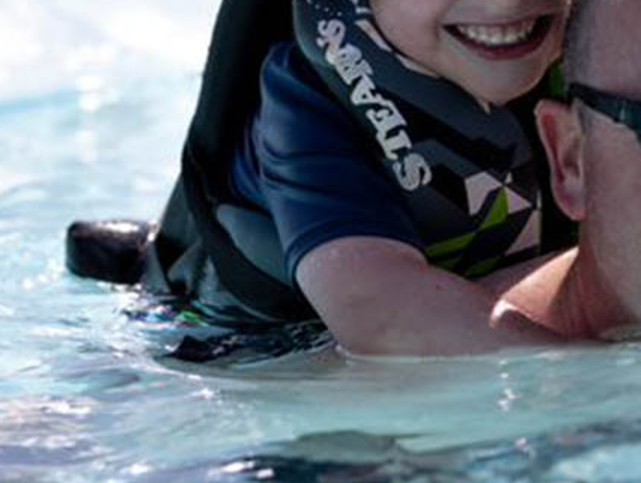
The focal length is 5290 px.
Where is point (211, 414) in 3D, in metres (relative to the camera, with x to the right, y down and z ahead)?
(-0.14, 0.22, 6.83)

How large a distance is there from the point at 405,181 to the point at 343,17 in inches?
9.6

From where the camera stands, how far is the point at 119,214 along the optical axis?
385 inches

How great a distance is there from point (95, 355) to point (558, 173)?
3.75ft

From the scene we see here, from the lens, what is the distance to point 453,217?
23.9 feet

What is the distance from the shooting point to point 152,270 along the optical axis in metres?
8.32

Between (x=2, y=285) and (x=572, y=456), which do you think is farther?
(x=2, y=285)

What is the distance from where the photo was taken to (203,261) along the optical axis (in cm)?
786

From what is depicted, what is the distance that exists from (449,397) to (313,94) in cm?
72

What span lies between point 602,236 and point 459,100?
0.73 meters

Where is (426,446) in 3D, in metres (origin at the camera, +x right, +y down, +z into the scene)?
(0.13, 0.25, 6.35)

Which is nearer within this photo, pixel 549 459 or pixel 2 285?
pixel 549 459

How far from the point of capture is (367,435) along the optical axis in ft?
21.1

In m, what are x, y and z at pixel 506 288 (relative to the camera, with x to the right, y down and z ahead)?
(0.25, 0.06, 7.02)

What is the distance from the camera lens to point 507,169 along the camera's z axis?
730cm

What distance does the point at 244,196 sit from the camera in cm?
764

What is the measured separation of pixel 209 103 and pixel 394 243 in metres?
0.91

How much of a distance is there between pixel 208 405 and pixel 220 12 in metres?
1.05

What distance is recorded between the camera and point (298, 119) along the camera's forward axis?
7202 millimetres

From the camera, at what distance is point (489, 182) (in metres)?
7.27

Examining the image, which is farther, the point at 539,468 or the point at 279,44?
the point at 279,44
